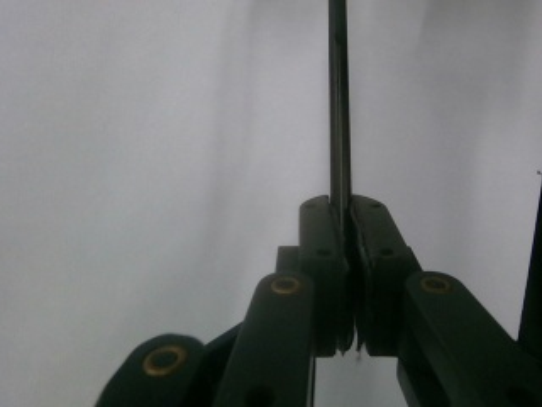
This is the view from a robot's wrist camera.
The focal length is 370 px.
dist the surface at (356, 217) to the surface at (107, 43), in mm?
~142 millimeters
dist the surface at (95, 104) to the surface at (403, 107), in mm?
~139 millimeters
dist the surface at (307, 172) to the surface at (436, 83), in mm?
~84 millimeters
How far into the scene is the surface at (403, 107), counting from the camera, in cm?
~17.3 centimeters
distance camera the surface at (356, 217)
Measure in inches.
~3.9 inches
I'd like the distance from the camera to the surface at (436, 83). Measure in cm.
~17.8 centimeters
